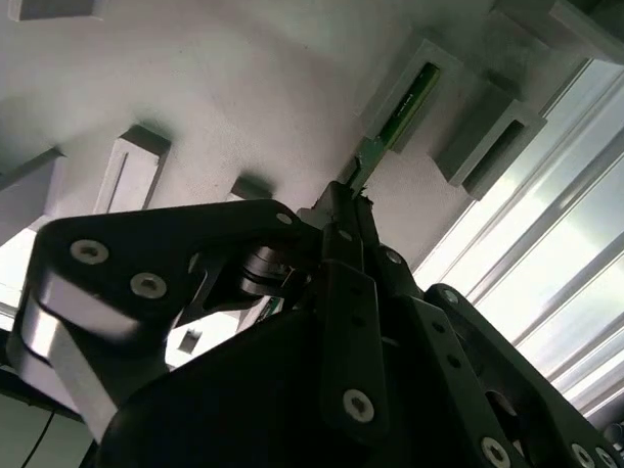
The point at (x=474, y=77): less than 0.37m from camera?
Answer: Yep
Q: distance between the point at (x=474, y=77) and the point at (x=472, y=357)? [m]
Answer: About 0.103m
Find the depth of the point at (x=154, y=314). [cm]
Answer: About 6.8cm
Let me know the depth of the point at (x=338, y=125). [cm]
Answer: About 16.0cm
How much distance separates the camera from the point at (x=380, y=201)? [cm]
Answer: About 17.7cm
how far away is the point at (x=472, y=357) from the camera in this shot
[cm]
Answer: About 10.5cm
